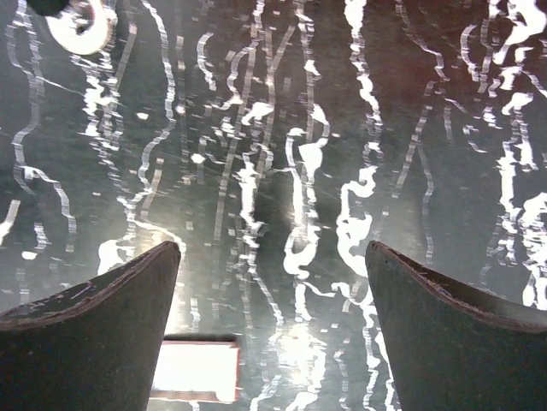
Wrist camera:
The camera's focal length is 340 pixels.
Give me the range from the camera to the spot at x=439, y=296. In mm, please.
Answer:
approximately 85 mm
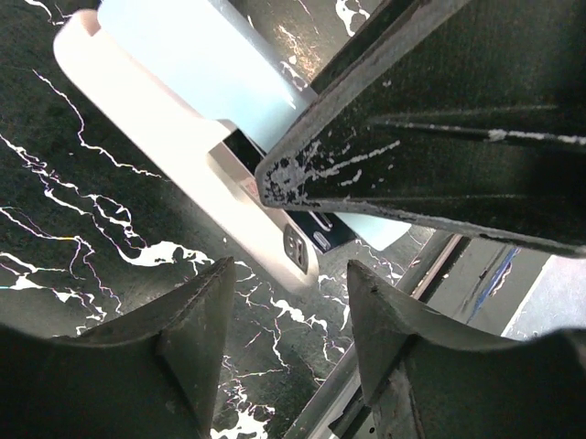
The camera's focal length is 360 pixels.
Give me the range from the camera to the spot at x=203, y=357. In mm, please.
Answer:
approximately 104 mm
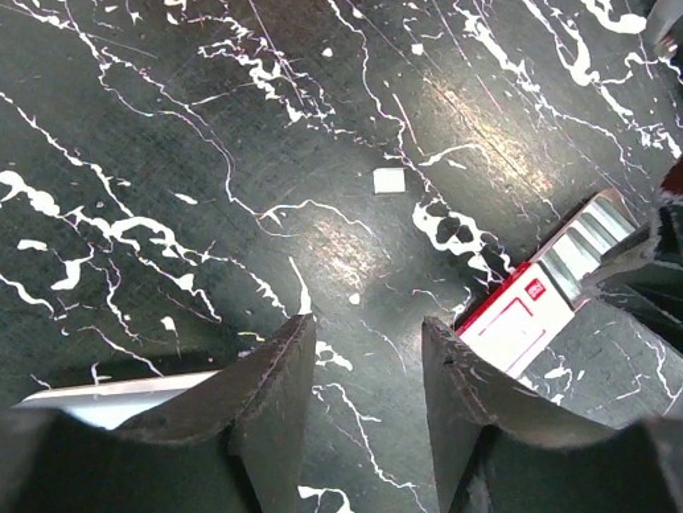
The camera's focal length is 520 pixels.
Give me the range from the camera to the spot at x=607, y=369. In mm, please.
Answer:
approximately 293 mm
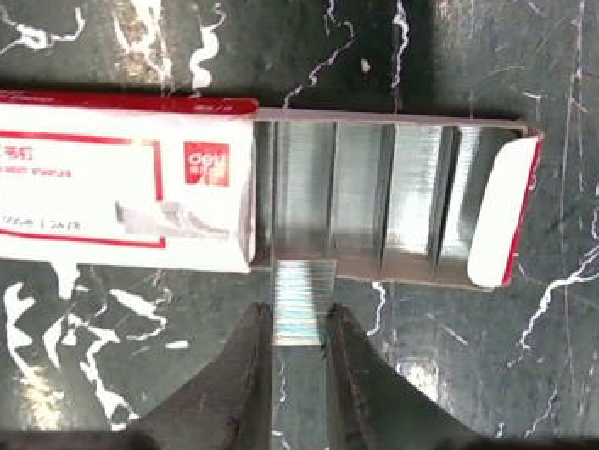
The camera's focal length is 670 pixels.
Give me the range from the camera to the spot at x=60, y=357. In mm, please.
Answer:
approximately 189 mm
